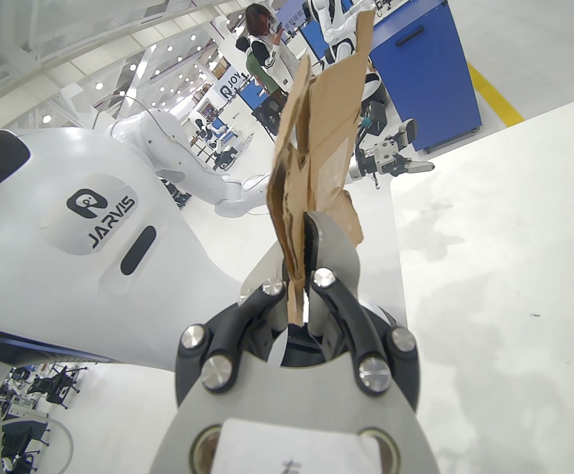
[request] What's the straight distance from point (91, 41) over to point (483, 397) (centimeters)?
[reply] Approx. 645.4 cm
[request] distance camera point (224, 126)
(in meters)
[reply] Approx. 5.069 m
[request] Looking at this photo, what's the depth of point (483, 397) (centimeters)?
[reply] Approx. 31.0 cm
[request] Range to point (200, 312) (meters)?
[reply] Approx. 0.352 m
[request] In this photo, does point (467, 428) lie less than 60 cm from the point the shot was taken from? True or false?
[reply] True
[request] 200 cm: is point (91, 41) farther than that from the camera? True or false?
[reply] True
